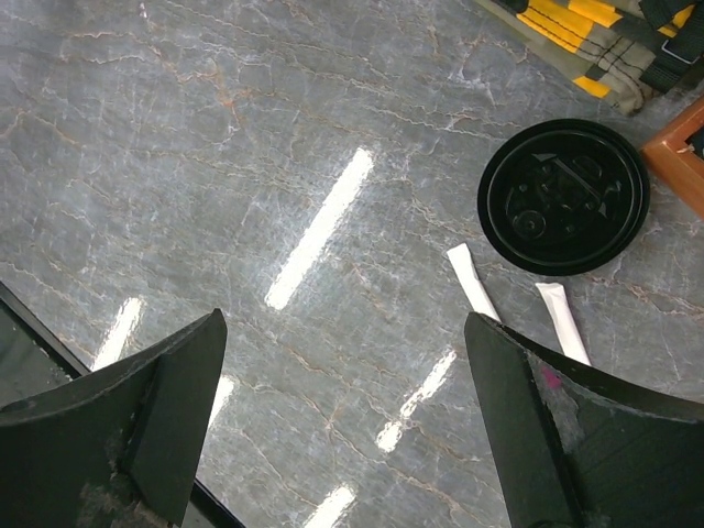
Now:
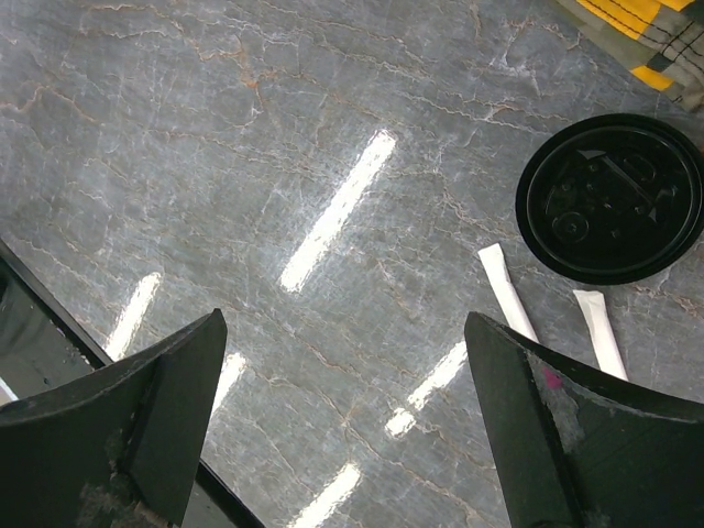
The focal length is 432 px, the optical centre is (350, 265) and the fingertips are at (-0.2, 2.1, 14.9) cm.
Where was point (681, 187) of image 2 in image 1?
[625, 183]
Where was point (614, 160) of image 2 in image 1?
[564, 161]
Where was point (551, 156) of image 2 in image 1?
[507, 160]
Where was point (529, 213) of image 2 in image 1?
[491, 214]
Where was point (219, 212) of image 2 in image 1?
[200, 226]
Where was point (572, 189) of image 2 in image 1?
[529, 190]
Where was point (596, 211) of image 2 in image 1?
[551, 209]
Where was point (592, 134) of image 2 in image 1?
[543, 138]
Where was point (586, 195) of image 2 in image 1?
[542, 194]
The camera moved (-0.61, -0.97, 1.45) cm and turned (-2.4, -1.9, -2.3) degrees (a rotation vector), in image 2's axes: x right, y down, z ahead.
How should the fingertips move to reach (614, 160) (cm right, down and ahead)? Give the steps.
Match in image 1: (564, 161)
Lens distortion: small
Corrected for the turn = (564, 161) rotated by (2.4, 1.9, 2.3) degrees = (589, 149)
Parallax in x = 589 - 614 = -25 px
Pixels from centre = 589 - 350 = 239 px
Depth = (focal length × move right - pixels from centre × move ahead) / parallax = (432 × (-0.61) - 239 × 1.45) / (-25) = (-263.52 - 346.55) / (-25) = -610.07 / (-25) = 24.4 cm
Right of the camera ≈ 15.1 cm
Down from the camera ≈ -6.0 cm
From the fingertips = (right, down, depth) - fingertips = (15.1, -6.0, 24.4) - (-0.2, 2.1, 14.9) = (15.3, -8.1, 9.5) cm
Between the fingers? no
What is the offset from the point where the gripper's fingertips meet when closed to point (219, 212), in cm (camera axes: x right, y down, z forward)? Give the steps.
Match in image 1: (200, 226)
Lens distortion: small
Corrected for the turn = (200, 226) rotated by (2.4, 1.9, 2.3) degrees = (217, 203)
Parallax in y = 203 - 212 = -9 px, too small to triangulate
Depth by eye ≈ 34.8 cm
Right of the camera = (x - centre x) × depth / focal length = (219 - 350) × 34.8 / 432 = -10.6 cm
Down from the camera = (y - centre y) × depth / focal length = (212 - 265) × 34.8 / 432 = -4.3 cm
From the fingertips = (right, down, depth) - fingertips = (-10.6, -4.3, 34.8) - (-0.2, 2.1, 14.9) = (-10.4, -6.4, 19.9) cm
Between the fingers? no
